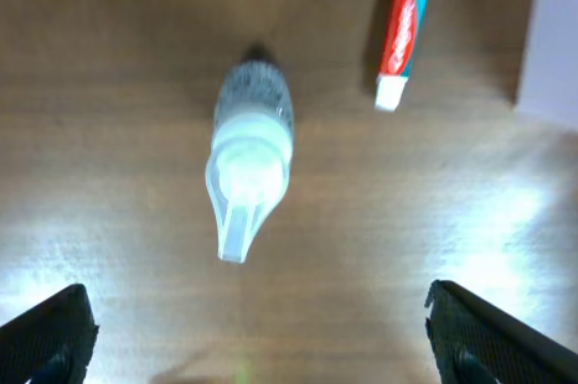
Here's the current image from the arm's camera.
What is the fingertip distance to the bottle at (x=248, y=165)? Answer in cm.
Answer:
Estimated at 8.8cm.
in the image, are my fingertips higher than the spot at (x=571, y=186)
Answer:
No.
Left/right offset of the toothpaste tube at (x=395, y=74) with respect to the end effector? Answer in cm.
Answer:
I'd say 9.5cm right.
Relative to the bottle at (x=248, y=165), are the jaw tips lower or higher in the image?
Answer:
The jaw tips are lower in the image.
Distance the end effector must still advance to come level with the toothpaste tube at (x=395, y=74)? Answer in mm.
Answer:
Still 222mm.
